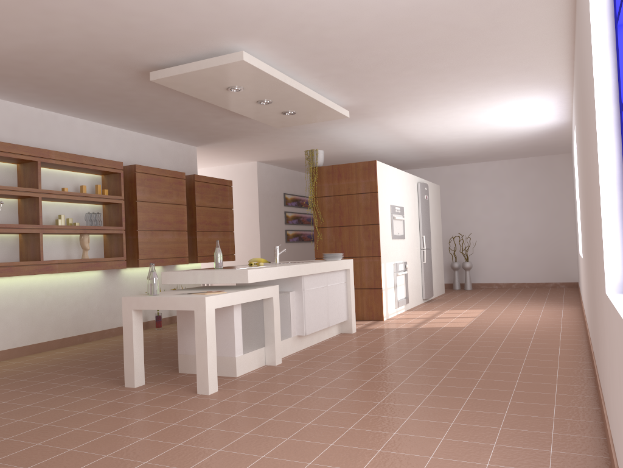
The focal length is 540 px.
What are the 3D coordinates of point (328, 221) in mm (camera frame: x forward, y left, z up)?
(7015, -218, 162)

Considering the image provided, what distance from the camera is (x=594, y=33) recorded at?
85.5 inches

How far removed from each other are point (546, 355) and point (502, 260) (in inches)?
257

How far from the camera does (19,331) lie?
5266mm

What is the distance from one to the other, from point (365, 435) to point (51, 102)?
4552mm

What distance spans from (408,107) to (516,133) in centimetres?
259

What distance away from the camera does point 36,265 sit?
16.7ft

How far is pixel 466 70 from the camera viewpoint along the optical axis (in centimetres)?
493

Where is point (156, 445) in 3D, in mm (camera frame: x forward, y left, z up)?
(2659, 766, -1042)

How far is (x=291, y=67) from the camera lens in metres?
4.64

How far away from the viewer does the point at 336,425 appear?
2.85m

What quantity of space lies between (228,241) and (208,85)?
3626mm

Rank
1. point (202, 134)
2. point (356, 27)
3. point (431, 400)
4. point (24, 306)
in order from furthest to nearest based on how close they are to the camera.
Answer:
point (202, 134) → point (24, 306) → point (356, 27) → point (431, 400)

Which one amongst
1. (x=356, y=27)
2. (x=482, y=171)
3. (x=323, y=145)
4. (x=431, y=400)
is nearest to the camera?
(x=431, y=400)

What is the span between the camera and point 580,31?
3152 mm

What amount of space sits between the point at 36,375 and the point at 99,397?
1.13m

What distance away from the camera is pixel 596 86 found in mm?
2167

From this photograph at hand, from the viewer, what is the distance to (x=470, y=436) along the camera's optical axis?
2.60 m

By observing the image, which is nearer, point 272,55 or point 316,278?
point 272,55

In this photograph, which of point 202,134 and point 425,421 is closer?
point 425,421

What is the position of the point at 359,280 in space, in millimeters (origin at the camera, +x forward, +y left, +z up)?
(6824, -604, -581)

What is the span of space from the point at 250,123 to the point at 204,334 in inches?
144

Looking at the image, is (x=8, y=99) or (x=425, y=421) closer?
(x=425, y=421)
